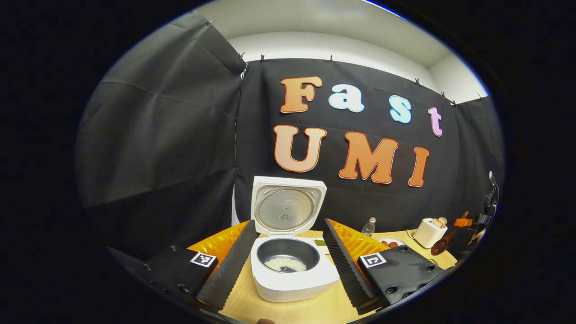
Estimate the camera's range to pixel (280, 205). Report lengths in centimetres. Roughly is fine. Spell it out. forty-five centimetres
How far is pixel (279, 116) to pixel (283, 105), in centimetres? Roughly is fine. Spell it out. nine centimetres
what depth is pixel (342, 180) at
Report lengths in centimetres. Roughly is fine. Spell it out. eighty-three centimetres
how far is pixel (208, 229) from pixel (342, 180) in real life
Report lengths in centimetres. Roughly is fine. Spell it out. eighty-nine centimetres
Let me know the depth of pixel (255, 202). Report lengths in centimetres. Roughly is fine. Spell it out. forty-two centimetres
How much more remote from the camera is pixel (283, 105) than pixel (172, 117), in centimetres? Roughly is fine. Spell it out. forty-seven centimetres
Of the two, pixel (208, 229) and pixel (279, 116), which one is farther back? pixel (279, 116)
